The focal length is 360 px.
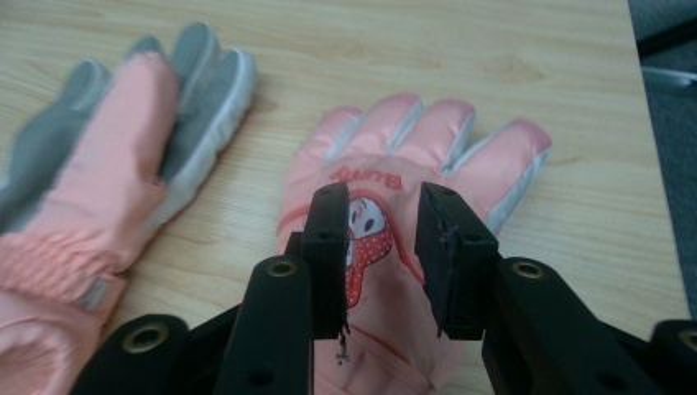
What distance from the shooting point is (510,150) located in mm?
161

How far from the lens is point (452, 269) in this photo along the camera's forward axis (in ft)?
0.251

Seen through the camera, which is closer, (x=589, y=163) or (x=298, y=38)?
(x=589, y=163)

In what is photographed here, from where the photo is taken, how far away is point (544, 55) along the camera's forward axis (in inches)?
9.51

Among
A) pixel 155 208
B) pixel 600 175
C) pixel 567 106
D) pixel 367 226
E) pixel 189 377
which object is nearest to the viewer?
pixel 189 377

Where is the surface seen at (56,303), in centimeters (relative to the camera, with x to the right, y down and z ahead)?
(-11.3, 4.1, 13.8)

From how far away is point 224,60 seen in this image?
0.207 meters

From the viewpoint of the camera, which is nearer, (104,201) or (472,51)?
(104,201)

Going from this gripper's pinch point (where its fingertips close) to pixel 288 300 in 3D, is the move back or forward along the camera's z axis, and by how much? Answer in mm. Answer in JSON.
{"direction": "back", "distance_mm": 50}

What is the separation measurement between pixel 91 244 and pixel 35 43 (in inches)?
8.49

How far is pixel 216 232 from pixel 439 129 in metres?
0.125

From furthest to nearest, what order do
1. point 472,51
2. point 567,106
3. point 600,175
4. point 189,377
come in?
1. point 472,51
2. point 567,106
3. point 600,175
4. point 189,377

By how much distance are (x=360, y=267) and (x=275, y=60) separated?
0.591 feet

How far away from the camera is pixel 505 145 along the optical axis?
0.163m

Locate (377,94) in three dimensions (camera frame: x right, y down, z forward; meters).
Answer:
(0.019, -0.065, 0.228)

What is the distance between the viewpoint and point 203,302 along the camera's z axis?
0.556ft

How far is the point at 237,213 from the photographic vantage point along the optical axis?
191 millimetres

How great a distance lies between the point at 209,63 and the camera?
207mm

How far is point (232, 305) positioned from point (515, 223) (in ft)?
0.482

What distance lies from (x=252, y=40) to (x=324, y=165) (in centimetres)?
14.0

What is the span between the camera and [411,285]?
4.82 inches

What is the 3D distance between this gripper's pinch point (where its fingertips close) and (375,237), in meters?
0.018

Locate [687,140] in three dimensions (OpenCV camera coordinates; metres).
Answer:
(0.871, -0.144, 0.910)

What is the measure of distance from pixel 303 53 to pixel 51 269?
18.9 centimetres

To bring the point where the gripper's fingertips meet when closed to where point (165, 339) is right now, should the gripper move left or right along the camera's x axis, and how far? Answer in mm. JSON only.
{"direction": "left", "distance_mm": 38}

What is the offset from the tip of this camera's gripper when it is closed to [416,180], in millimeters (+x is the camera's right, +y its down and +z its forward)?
(21, -14, 43)

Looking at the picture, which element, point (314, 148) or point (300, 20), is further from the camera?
point (300, 20)
